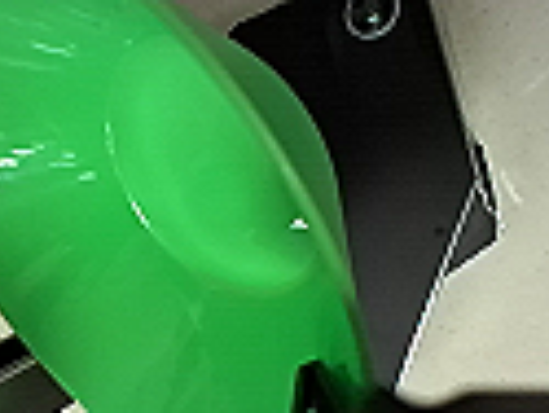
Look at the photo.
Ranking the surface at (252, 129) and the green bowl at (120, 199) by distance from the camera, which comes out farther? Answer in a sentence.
Of the surface at (252, 129) and the green bowl at (120, 199), the more distant from the viewpoint is the green bowl at (120, 199).
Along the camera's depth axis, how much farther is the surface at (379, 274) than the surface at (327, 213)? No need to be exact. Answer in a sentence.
How much farther the surface at (379, 274) is than the surface at (327, 213) from the camera: 336 mm.
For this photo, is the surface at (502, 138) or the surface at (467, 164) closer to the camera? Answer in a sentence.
Looking at the surface at (502, 138) and the surface at (467, 164), what sits nearer the lens is the surface at (467, 164).
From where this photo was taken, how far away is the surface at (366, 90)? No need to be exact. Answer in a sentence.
The range from the camera to the surface at (366, 90) is 439 mm.
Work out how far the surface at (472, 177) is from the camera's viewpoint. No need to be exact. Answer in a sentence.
Looking through the camera, the surface at (472, 177) is about 408 mm away.
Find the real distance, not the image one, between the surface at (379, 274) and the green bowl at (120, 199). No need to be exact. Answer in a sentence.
Measured in 3D, the distance from the surface at (379, 274) to the green bowl at (120, 199) is 315 mm.
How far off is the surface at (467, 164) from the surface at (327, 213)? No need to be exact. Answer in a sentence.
distance from the surface at (327, 213) to the surface at (467, 164) is roughly 358 mm
